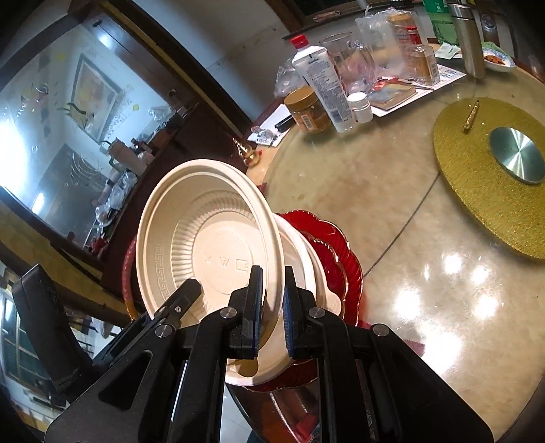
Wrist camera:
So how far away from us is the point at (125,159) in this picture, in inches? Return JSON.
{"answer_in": 35.3}

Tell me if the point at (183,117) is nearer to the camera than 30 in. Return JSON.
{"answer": false}

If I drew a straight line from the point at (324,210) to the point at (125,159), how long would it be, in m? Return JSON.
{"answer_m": 1.083}

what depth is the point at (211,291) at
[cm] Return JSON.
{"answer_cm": 17.7}

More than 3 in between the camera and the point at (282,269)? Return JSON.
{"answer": true}

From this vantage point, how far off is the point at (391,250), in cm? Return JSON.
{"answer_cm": 22.8}

